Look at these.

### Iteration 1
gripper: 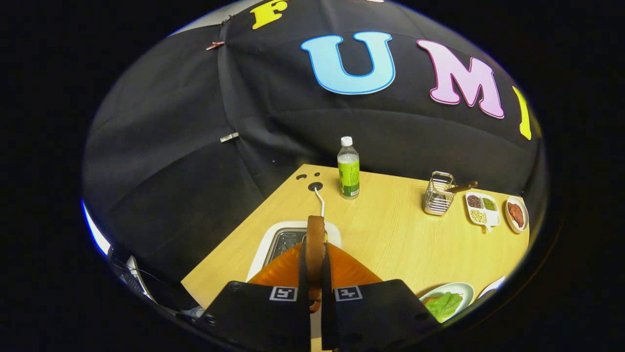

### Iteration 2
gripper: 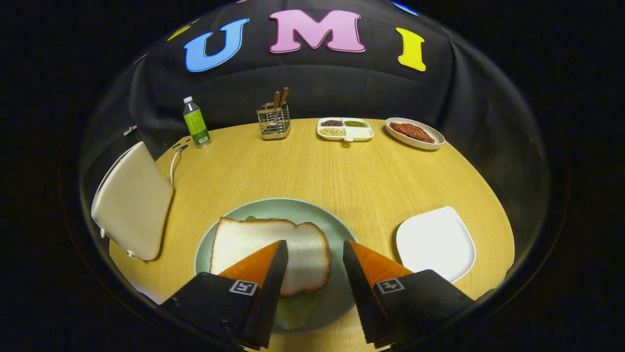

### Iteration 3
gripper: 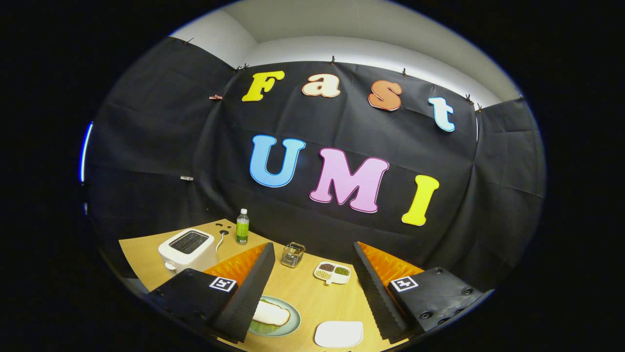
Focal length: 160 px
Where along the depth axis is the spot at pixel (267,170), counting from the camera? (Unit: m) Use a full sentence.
As far as I can tell, the spot at pixel (267,170) is 0.839m from the camera.
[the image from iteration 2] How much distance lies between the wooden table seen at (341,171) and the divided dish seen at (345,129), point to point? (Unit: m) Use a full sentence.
Measured in 3D, the distance from the wooden table seen at (341,171) to the divided dish seen at (345,129) is 0.178m.
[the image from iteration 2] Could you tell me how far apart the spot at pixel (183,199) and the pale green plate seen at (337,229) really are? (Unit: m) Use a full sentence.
The 3D distance between the spot at pixel (183,199) and the pale green plate seen at (337,229) comes to 0.311m.
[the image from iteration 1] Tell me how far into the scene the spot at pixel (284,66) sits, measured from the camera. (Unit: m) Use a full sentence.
In camera coordinates, the spot at pixel (284,66) has a depth of 0.453m.
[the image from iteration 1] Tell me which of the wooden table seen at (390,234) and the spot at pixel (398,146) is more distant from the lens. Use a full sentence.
Of the wooden table seen at (390,234) and the spot at pixel (398,146), the one sitting further away is the spot at pixel (398,146).
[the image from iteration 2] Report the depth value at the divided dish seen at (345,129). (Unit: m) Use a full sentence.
Along the camera's viewing axis, the divided dish seen at (345,129) is 0.410m out.
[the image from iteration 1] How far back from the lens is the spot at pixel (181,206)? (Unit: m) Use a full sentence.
The spot at pixel (181,206) has a depth from the camera of 0.557m.
